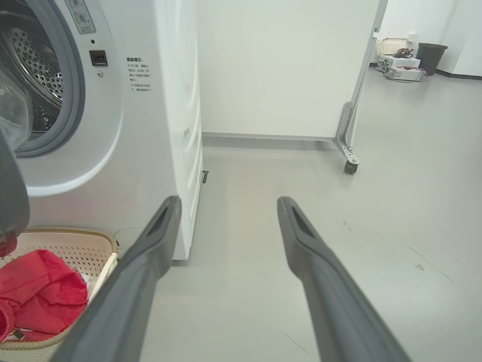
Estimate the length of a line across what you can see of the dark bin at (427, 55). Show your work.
Real size ≈ 22.7 cm
Endpoints: (417, 50), (439, 61)
Size in the image = √((439 - 417)² + (61 - 50)²) = 25 px
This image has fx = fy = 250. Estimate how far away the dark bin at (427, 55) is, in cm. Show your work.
Distance from the camera = focal length × real size / size in the image = 250 × 22.7 / 25 = 227.0 cm
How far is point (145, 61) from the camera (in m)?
0.304
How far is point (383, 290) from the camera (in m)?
0.507
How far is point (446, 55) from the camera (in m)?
2.265
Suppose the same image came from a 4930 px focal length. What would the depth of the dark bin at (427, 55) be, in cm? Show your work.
Distance from the camera = focal length × real size / size in the image = 4930 × 22.7 / 25 = 4476.4 cm
